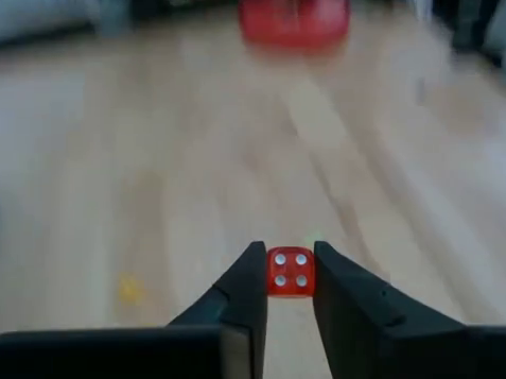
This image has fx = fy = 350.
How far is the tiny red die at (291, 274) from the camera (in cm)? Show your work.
Physical size: about 1.4 cm
Opposite edges: (291, 246), (291, 296)
Size in pixels = 296 - 246 = 50 px
Distance = focal length * physical size / size in pixels = 350 * 1.4 / 50 = 9.8 cm
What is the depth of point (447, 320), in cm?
6.2
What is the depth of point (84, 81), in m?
0.424
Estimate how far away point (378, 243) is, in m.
0.260
